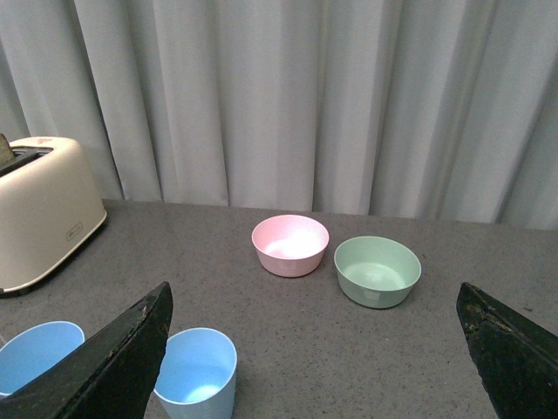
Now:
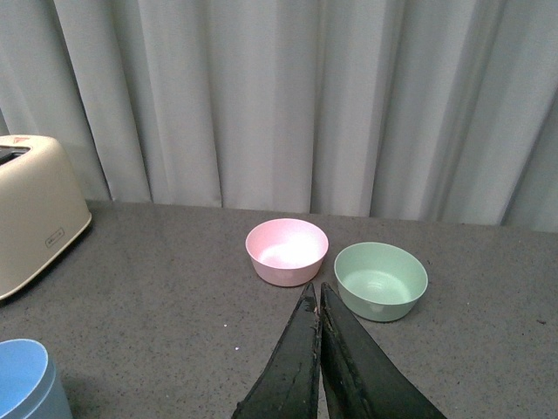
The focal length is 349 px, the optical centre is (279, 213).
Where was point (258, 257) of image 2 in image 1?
[263, 250]
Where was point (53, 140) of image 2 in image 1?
[73, 142]
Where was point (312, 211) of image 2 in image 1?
[314, 210]
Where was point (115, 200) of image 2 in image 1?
[128, 199]
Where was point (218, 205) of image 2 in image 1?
[225, 204]
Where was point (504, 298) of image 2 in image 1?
[494, 289]
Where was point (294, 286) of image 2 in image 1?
[296, 277]
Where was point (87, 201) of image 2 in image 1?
[102, 199]
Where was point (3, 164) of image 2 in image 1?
[28, 163]
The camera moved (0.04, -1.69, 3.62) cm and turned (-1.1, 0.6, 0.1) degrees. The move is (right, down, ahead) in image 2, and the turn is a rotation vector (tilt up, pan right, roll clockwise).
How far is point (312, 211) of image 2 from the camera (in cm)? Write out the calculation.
Match in image 1: (314, 210)
Lens distortion: small
With the camera's turn undone = (314, 210) rotated by (1.1, -0.6, -0.1) degrees = (310, 203)
Disparity in y = 203 - 211 = -8 px, too small to triangulate
Depth ≈ 68.2 cm
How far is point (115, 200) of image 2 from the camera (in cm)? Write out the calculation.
Match in image 1: (128, 199)
Lens distortion: small
With the camera's turn undone = (128, 199) rotated by (1.1, -0.6, -0.1) degrees = (123, 192)
Disparity in x = 123 - 115 = 8 px, too small to triangulate
Depth ≈ 69.9 cm
